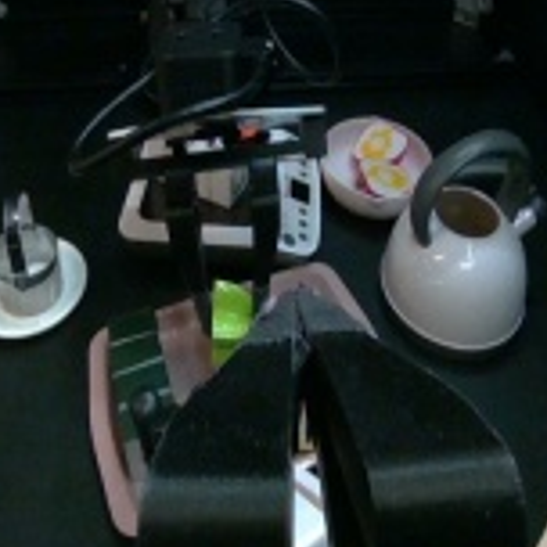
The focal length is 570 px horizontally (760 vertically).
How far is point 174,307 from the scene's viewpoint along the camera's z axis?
0.482 meters

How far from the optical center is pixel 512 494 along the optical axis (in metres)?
0.073

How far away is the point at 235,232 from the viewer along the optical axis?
1.665 feet

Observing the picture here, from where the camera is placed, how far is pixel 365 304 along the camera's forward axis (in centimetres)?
49.6

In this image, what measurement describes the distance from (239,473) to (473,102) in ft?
2.413

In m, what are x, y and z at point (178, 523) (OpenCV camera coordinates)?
(-0.012, 0.024, 0.072)

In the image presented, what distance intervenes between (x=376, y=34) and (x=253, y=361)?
761mm

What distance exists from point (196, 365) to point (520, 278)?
0.266 metres

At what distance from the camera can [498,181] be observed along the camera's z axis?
21.79 inches

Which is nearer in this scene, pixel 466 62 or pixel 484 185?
pixel 484 185

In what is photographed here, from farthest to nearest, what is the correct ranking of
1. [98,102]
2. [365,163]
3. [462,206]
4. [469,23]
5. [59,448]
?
[469,23]
[98,102]
[365,163]
[462,206]
[59,448]

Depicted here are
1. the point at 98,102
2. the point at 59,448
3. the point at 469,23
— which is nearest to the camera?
the point at 59,448

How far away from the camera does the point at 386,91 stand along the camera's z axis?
733 millimetres

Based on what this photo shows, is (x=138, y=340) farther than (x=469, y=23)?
No

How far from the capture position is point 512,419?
0.429 metres

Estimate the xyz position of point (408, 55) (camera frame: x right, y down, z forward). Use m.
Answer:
(0.184, -0.223, 0.764)

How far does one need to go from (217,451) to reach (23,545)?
0.332 metres

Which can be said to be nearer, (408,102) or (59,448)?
(59,448)

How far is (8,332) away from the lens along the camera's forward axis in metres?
0.456

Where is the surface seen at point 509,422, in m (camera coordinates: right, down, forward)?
(0.177, 0.084, 0.426)

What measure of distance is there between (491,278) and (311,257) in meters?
0.154

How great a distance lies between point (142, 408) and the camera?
0.370m

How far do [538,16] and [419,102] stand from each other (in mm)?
169
